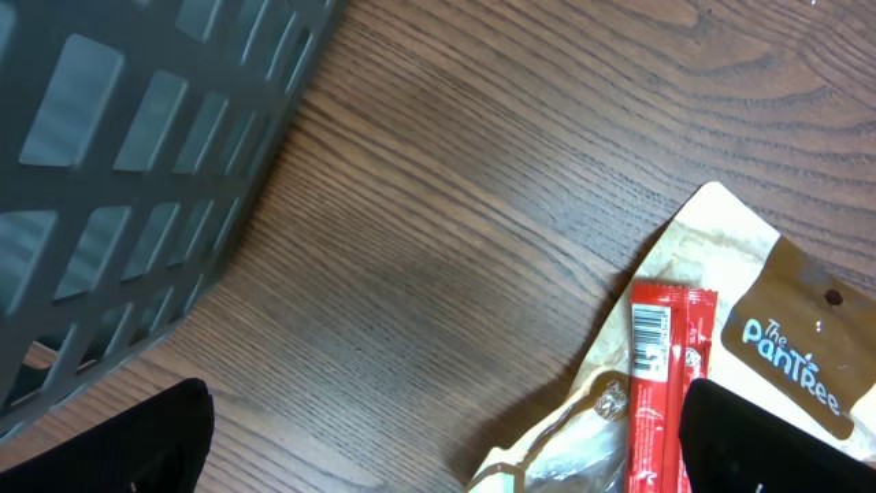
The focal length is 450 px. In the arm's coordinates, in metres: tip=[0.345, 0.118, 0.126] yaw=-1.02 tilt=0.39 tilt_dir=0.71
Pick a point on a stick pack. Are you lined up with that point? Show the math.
Stick pack: pixel (667, 377)
Spot straight below the gripper: (456, 296)
Gap right in the image ≈ 0.093 m
Gap up in the image ≈ -0.028 m
Image right, in the arm's axes = (cos(yaw), sin(yaw)) = (cos(-1.02), sin(-1.02)) = (0.523, -0.852)
Image up, in the arm's axes = (-sin(yaw), cos(yaw)) = (0.852, 0.523)
Move = gap right × image right + gap up × image up = 0.093 × (0.523, -0.852) + (-0.028) × (0.852, 0.523) = (0.025, -0.094) m
Goal = tip + move = (0.345, 0.118) + (0.025, -0.094) = (0.370, 0.024) m
Distance to move = √(0.025² + (-0.094)²) = 0.097 m
Lined up (within 0.02 m)? 0.097 ≥ 0.02, so no
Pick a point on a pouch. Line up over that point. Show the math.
Pouch: pixel (780, 315)
Spot straight below the gripper: (456, 296)
Gap right in the image ≈ 0.147 m
Gap up in the image ≈ -0.003 m
Image right, in the arm's axes = (cos(yaw), sin(yaw)) = (cos(-1.02), sin(-1.02)) = (0.523, -0.852)
Image up, in the arm's axes = (-sin(yaw), cos(yaw)) = (0.852, 0.523)
Move = gap right × image right + gap up × image up = 0.147 × (0.523, -0.852) + (-0.003) × (0.852, 0.523) = (0.074, -0.127) m
Goal = tip + move = (0.345, 0.118) + (0.074, -0.127) = (0.419, -0.009) m
Distance to move = √(0.074² + (-0.127)²) = 0.147 m
Lined up to begin with (within 0.02 m)? 0.147 ≥ 0.02, so no
